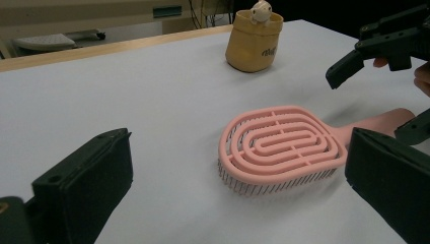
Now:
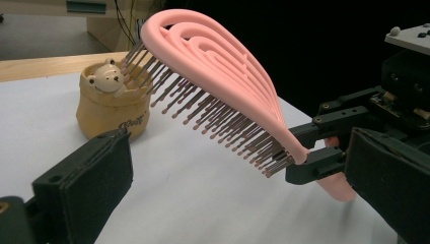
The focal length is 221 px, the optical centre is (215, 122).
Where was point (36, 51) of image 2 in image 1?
hidden
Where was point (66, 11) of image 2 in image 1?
[153, 17]
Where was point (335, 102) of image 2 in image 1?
moved
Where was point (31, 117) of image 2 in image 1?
[195, 59]
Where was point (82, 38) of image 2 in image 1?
hidden
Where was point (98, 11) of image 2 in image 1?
[176, 13]
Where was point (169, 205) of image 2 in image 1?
[312, 104]
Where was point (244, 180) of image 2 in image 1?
[366, 94]
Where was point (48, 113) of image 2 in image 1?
[203, 57]
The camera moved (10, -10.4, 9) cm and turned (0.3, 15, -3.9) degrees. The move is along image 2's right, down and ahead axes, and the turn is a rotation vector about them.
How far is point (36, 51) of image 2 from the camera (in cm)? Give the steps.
Match in image 1: hidden, so can't triangulate
Estimated depth ≈ 141.1 cm
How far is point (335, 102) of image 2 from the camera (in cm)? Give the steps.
Match in image 1: it moved, so can't triangulate
Estimated depth ≈ 20.4 cm
